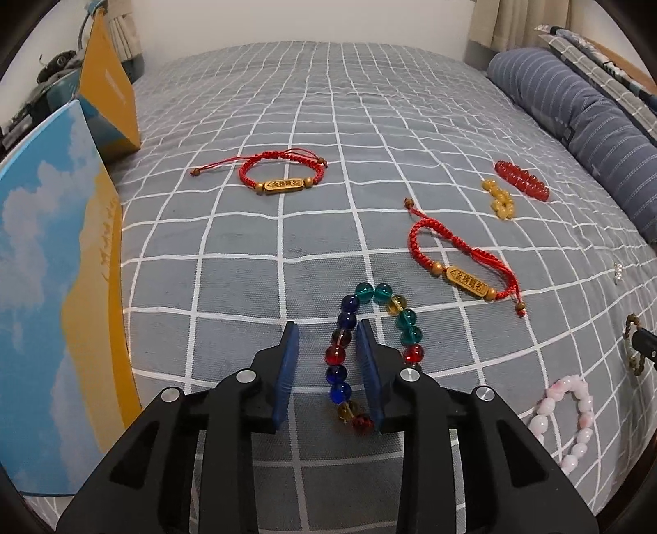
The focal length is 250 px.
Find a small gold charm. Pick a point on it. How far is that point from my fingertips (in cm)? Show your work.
Where the fingertips would meet: pixel (326, 336), depth ≈ 13.1 cm
Small gold charm: pixel (274, 186), depth ≈ 18.0 cm
Forward = object depth - fingertip depth = 18.0 - 13.1 = 4.9 cm
Right of the fingertips ≈ -3.9 cm
Down from the fingertips ≈ -9.8 cm
Distance = sqrt(forward^2 + right^2 + down^2) = sqrt(4.9^2 + (-3.9)^2 + (-9.8)^2) = 11.6 cm
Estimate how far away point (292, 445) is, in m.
0.092
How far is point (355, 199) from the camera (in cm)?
17.7
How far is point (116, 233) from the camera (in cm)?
14.7
